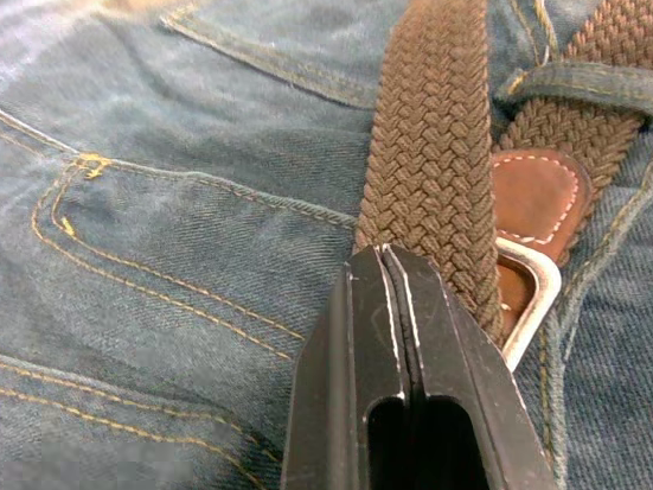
how far away is pixel (407, 120) from the camera in this shot Answer: Around 4.6 inches.
Quick check: how far is pixel (407, 120) from pixel (1, 362)? Answer: Around 5.2 inches.
what's the real distance pixel (226, 67) to pixel (172, 138) Answer: Around 1.9 inches.
Distance between pixel (10, 202) and pixel (607, 259) please Answer: Around 7.7 inches.
Which is nearer to us in this shot, pixel (10, 202) or pixel (1, 362)? Answer: Pixel (1, 362).
Along the viewing direction, how far away is pixel (172, 138)? Answer: Around 6.9 inches.
When you look at this photo, can you tell me which of the two, pixel (607, 259) or pixel (50, 27), is positioned farther away from the camera that took it? Answer: Pixel (50, 27).
